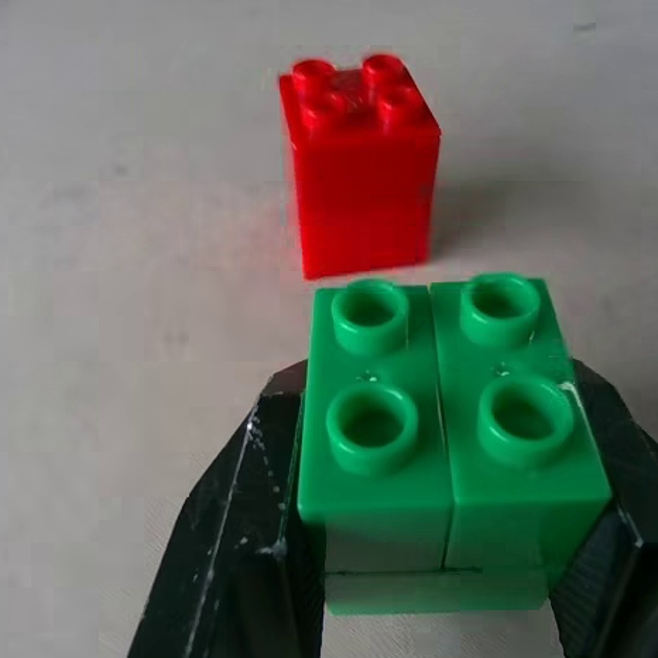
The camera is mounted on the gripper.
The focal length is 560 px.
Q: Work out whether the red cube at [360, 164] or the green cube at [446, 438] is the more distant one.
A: the red cube
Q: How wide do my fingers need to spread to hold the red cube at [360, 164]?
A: 3.2 cm
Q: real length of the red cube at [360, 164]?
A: 4.8 cm
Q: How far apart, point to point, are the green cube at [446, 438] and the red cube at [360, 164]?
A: 7.5 cm
